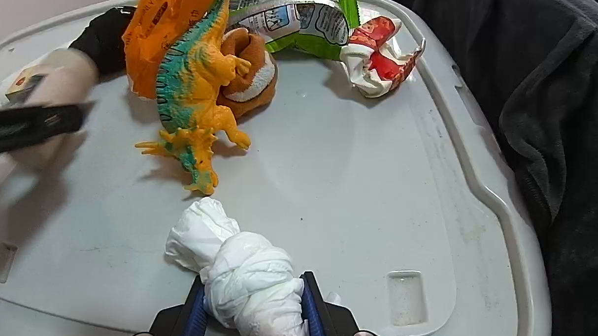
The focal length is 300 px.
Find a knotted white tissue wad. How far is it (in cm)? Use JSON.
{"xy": [253, 290], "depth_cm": 9.9}
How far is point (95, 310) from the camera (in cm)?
12.7
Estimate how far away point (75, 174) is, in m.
0.170
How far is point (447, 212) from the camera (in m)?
0.150
